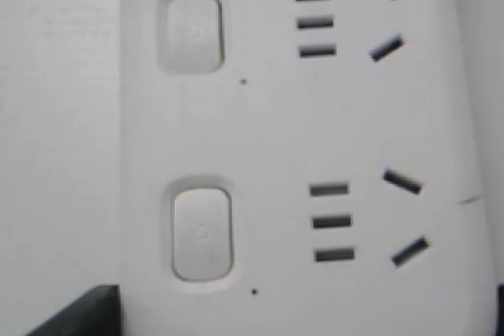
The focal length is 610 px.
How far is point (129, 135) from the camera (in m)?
0.120
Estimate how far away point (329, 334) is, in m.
0.107
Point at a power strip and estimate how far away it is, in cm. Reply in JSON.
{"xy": [308, 264], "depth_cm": 11.0}
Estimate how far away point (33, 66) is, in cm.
15.4
